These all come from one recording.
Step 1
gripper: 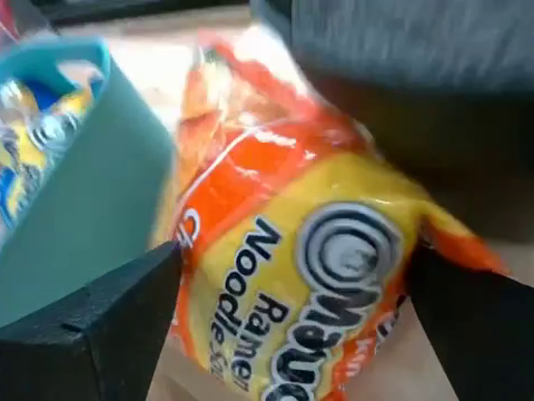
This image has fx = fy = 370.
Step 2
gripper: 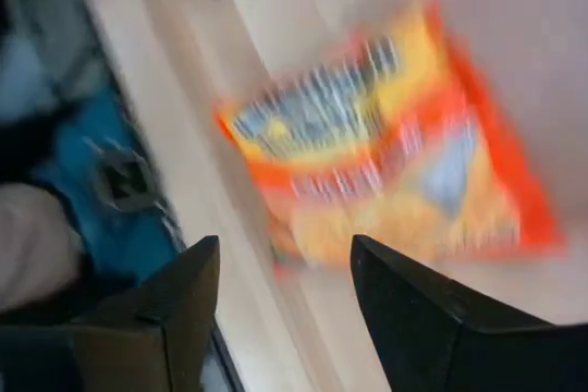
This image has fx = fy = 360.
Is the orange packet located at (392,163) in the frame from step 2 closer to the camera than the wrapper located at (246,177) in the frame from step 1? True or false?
False
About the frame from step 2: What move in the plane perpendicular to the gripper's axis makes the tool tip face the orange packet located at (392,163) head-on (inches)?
1.9 inches right, 0.5 inches up
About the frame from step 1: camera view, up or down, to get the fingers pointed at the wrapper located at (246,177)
Up
